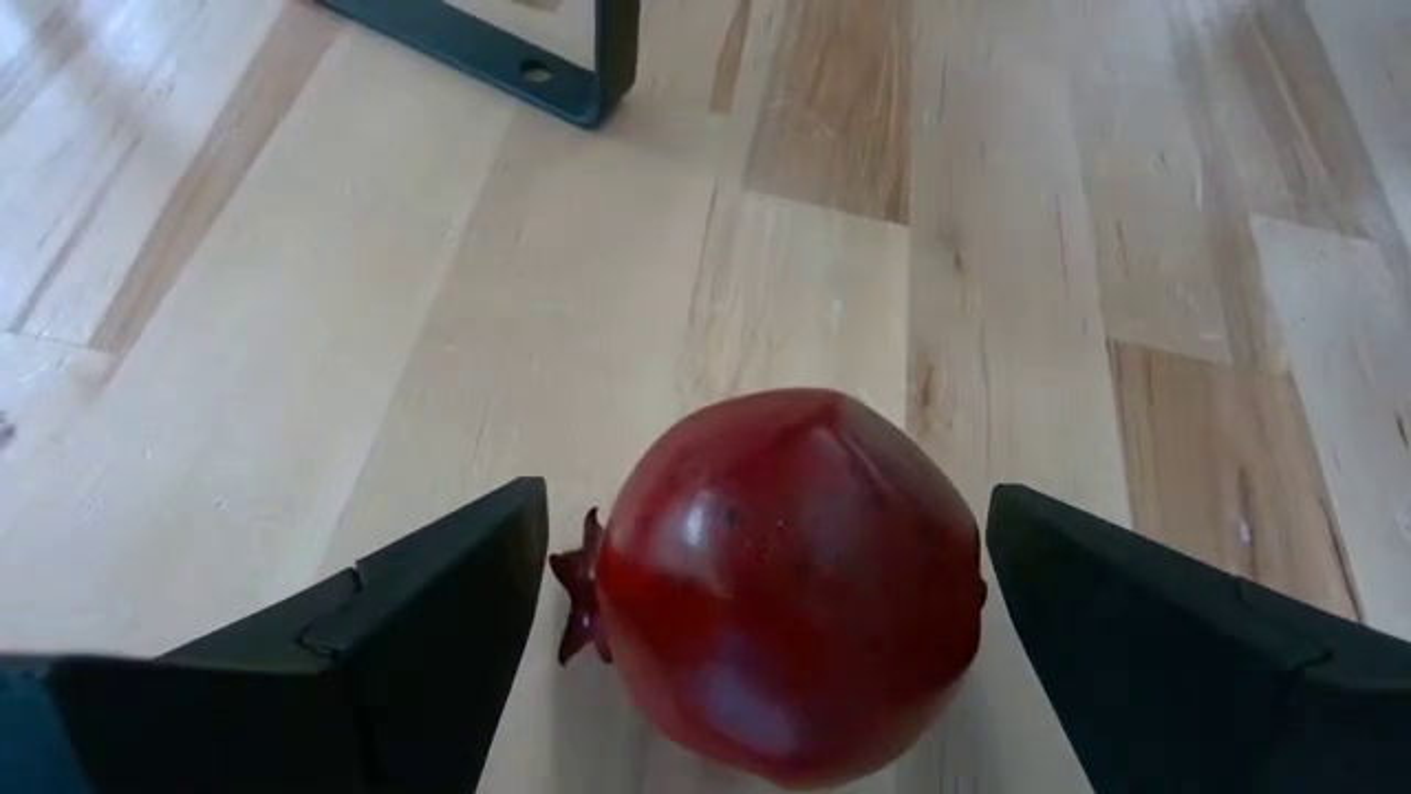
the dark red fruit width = 45 millimeters
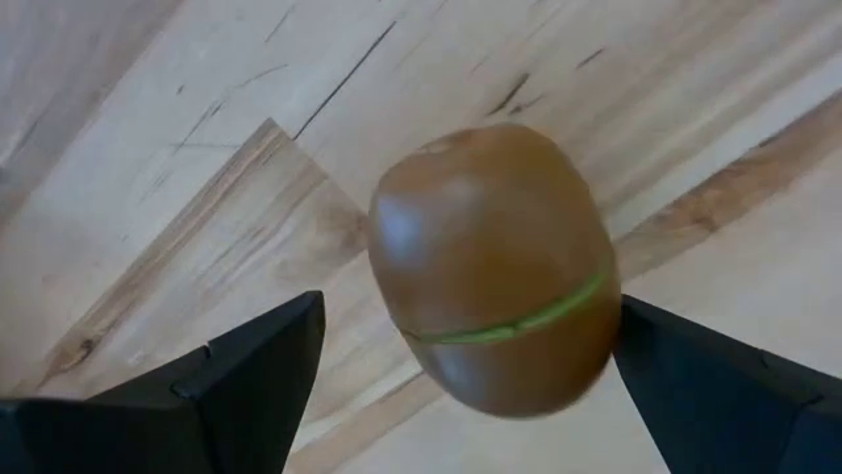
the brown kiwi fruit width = 51 millimeters
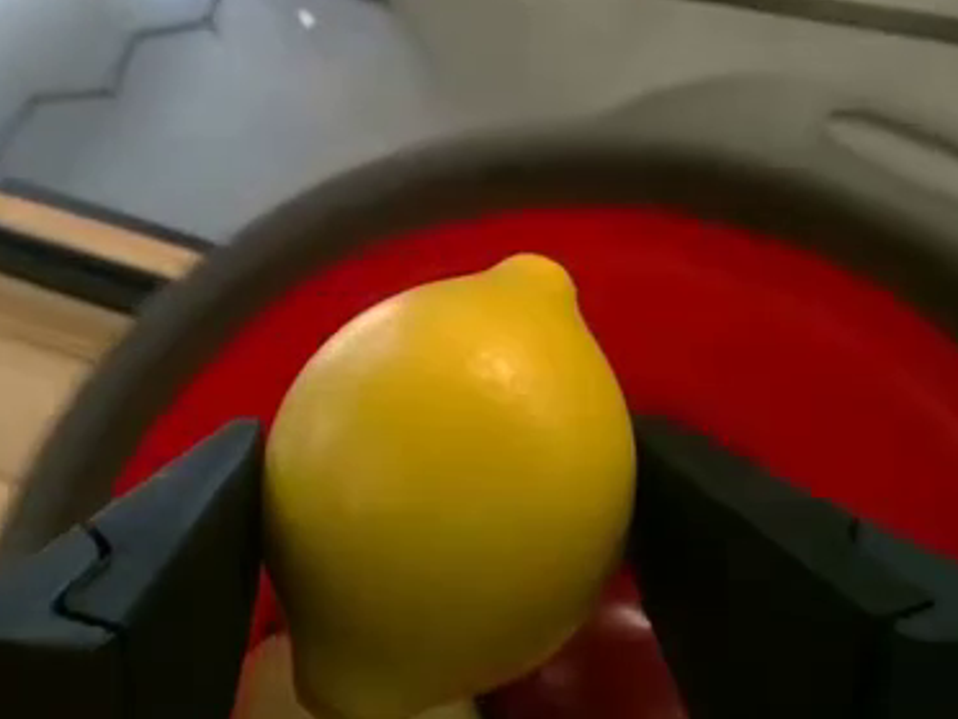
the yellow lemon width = 42 millimeters
